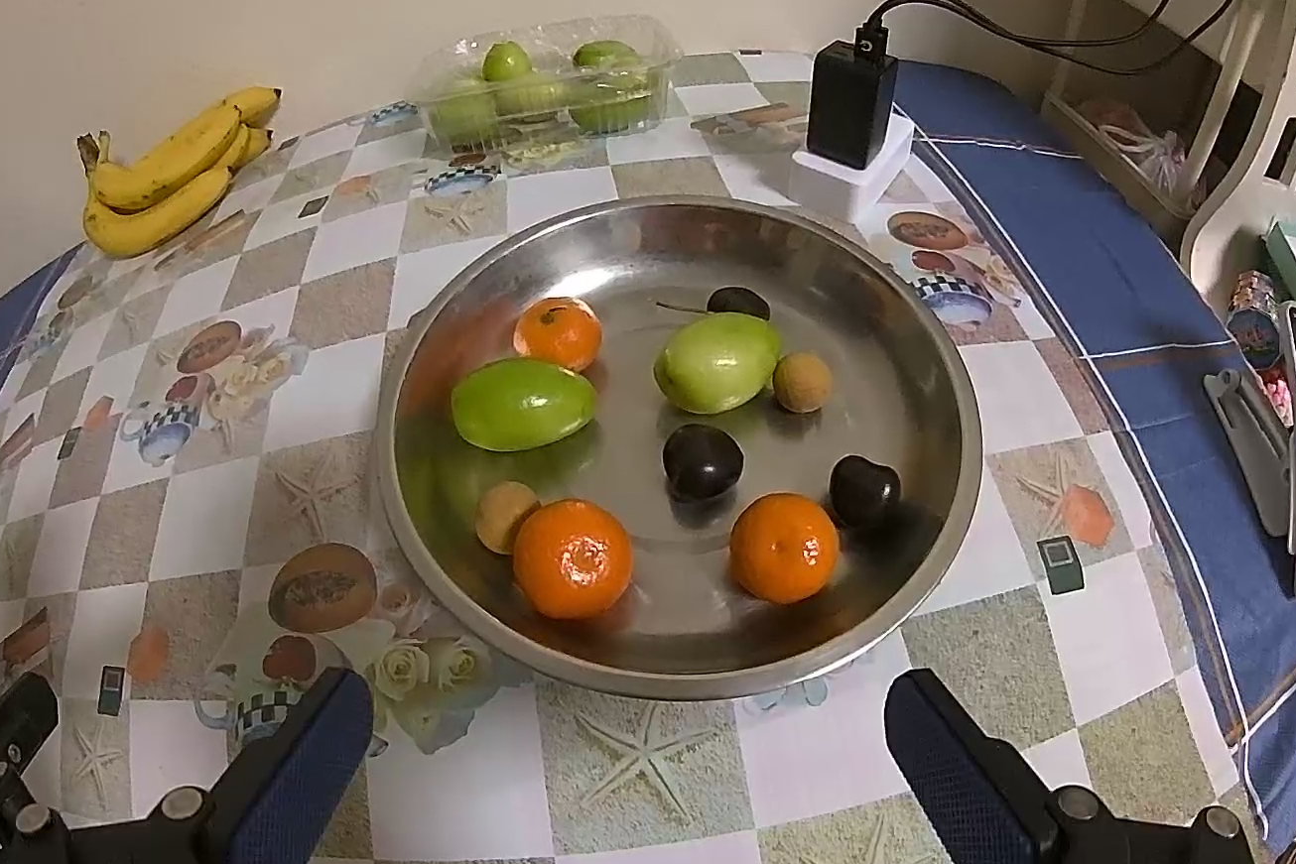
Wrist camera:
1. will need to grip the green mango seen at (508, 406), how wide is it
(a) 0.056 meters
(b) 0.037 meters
(b) 0.037 meters
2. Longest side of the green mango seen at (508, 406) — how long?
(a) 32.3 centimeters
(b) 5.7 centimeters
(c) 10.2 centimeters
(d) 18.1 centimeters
(b) 5.7 centimeters
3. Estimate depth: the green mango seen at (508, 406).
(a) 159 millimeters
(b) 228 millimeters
(b) 228 millimeters
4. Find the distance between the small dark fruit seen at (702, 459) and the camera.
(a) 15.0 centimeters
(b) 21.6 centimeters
(b) 21.6 centimeters
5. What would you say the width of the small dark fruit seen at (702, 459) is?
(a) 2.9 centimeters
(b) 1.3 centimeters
(a) 2.9 centimeters
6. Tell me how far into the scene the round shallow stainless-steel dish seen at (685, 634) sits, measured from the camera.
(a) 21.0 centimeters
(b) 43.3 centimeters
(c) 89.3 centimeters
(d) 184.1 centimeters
(a) 21.0 centimeters
